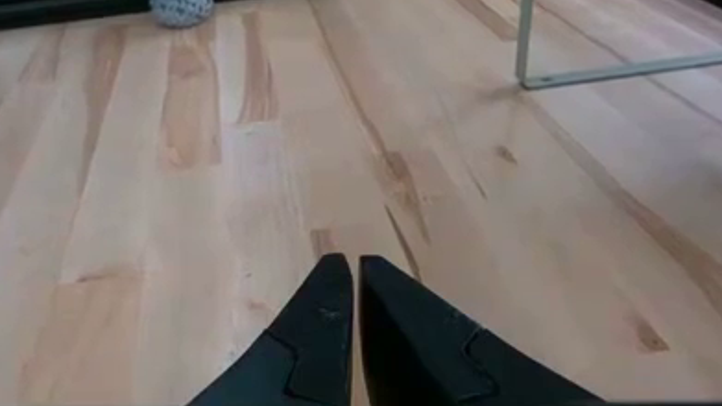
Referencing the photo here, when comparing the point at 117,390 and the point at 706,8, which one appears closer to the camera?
the point at 117,390

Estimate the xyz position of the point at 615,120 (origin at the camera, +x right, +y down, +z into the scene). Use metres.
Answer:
(0.164, -0.054, 0.403)

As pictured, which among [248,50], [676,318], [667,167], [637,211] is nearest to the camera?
[676,318]

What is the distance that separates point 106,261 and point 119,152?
0.112 meters

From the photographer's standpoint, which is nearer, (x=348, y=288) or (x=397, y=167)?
(x=348, y=288)

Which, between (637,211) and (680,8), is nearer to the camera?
(637,211)

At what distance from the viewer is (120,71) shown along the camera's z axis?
0.497m

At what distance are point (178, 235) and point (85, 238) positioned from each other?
52 millimetres

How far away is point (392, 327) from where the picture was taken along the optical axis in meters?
0.082

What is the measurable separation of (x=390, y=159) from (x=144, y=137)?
17.2 cm

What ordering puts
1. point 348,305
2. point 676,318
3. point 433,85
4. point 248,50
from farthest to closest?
point 248,50 > point 433,85 > point 676,318 > point 348,305

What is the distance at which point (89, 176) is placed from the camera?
0.369 meters

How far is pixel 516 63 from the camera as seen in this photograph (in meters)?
0.445

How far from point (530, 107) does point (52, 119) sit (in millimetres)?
349

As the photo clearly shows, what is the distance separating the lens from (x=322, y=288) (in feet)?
0.294

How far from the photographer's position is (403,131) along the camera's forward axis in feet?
1.314

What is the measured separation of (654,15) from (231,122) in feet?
1.276

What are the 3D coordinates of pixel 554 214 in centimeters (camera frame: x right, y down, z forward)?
(10.1, 0.6, 32.7)

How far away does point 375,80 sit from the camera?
1.522ft

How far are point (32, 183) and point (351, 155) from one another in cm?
20.3

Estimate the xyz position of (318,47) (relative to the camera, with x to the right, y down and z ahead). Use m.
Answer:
(-0.038, -0.136, 0.519)

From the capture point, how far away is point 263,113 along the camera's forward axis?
0.427 meters

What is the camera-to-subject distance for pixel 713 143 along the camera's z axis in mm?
379
